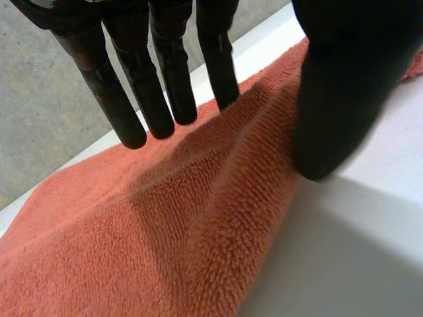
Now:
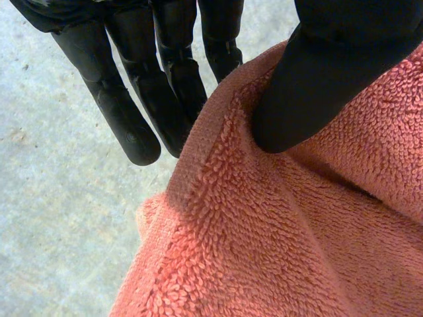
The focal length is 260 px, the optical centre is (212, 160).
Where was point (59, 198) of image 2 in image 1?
out of view
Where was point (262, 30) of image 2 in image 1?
out of view
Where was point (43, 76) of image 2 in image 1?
out of view
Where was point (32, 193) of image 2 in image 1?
out of view
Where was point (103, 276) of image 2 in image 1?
[8, 134]
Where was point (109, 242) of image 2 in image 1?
[24, 96]
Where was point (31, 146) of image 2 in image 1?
out of view
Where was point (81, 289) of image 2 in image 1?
out of view
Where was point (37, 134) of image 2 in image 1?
out of view
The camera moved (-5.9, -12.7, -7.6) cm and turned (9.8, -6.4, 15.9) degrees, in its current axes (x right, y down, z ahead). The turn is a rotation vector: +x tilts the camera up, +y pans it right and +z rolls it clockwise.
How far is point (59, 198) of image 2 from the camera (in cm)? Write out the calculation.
Match in image 1: out of view, so can't triangulate
Depth by eye ≈ 53.6 cm
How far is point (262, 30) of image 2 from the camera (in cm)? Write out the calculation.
Match in image 1: out of view, so can't triangulate
Depth by eye ≈ 71.1 cm
